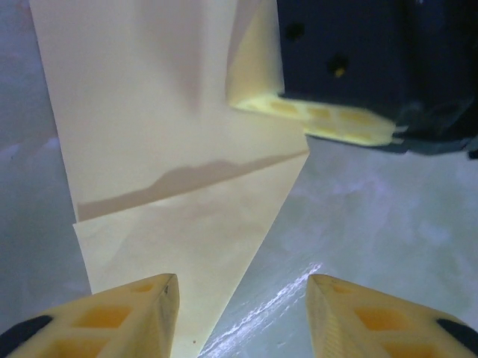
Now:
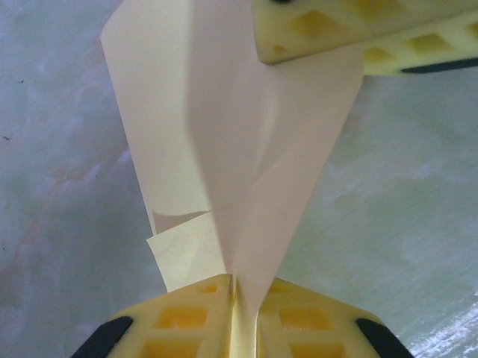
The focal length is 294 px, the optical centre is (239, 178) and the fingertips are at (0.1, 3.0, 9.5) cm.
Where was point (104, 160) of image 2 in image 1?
[24, 142]
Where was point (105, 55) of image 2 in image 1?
[34, 22]
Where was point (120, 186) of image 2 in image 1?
[43, 172]
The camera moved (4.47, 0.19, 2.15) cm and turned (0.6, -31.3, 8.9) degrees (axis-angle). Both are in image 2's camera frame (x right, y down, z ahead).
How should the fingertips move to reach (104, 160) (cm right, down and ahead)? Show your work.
Match in image 1: (24, 142)
Lens distortion: small
With the camera's turn undone = (24, 142) rotated by (-0.6, 31.3, -8.9) degrees = (211, 168)
Disparity in x = 211 − 104 = 107 px
Pixels from centre = 211 − 239 = -28 px
Depth = (focal length × move right − pixels from centre × move ahead) ÷ disparity = (294 × 4.47 − (-28) × 2.15) ÷ 107 = (1314.18 − (-60.2)) ÷ 107 = 1374.38 ÷ 107 = 12.8 cm
Right of the camera = (x − centre x) × depth ÷ focal length = (104 − 239) × 12.8 ÷ 294 = -5.9 cm
Down from the camera = (y − centre y) × depth ÷ focal length = (160 − 178) × 12.8 ÷ 294 = -0.8 cm
Offset = (right, down, depth) − fingertips = (-5.9, -0.8, 12.8) − (0.1, 3.0, 9.5) = (-6.0, -3.8, 3.3) cm
Is that point where the fingertips would close? no
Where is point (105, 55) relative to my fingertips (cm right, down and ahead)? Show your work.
Match in image 1: (34, 22)
Lens distortion: small
With the camera's turn undone = (34, 22) rotated by (-0.6, 31.3, -8.9) degrees = (204, 71)
Disparity in x = 204 − 105 = 99 px
Pixels from centre = 204 − 239 = -35 px
Depth = (focal length × move right − pixels from centre × move ahead) ÷ disparity = (294 × 4.47 − (-35) × 2.15) ÷ 99 = (1314.18 − (-75.25)) ÷ 99 = 1389.43 ÷ 99 = 14.0 cm
Right of the camera = (x − centre x) × depth ÷ focal length = (105 − 239) × 14.0 ÷ 294 = -6.4 cm
Down from the camera = (y − centre y) × depth ÷ focal length = (55 − 178) × 14.0 ÷ 294 = -5.9 cm
Offset = (right, down, depth) − fingertips = (-6.4, -5.9, 14.0) − (0.1, 3.0, 9.5) = (-6.5, -8.9, 4.5) cm
Is that point where the fingertips would close? no
